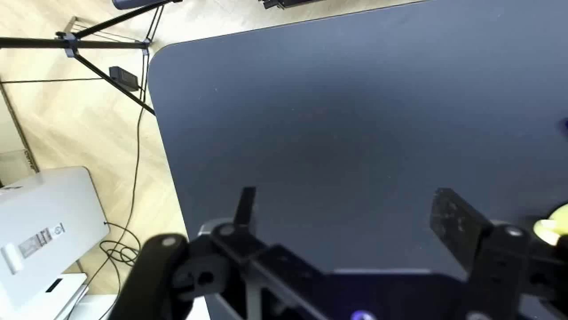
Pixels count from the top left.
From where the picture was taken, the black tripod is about 993mm away.
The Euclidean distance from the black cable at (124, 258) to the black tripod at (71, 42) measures 1112mm.
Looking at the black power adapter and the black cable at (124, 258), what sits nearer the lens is the black power adapter.
